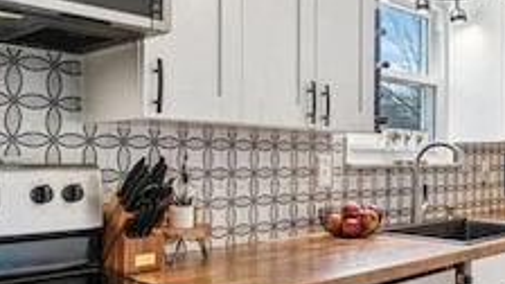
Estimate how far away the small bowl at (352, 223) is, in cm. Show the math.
Edges: (322, 221), (381, 221)
Actual size ≈ 22.8 cm
Size in pixels = 381 − 322 = 59 px
Focal length ≈ 610 px
Distance = focal length × actual size ÷ size in pixels = 610 × 22.8 ÷ 59 = 235.7 cm
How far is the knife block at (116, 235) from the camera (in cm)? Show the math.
Edges: (114, 196), (114, 273)
Actual size ≈ 20.5 cm
Size in pixels = 273 − 196 = 77 px
Distance = focal length × actual size ÷ size in pixels = 610 × 20.5 ÷ 77 = 162.4 cm
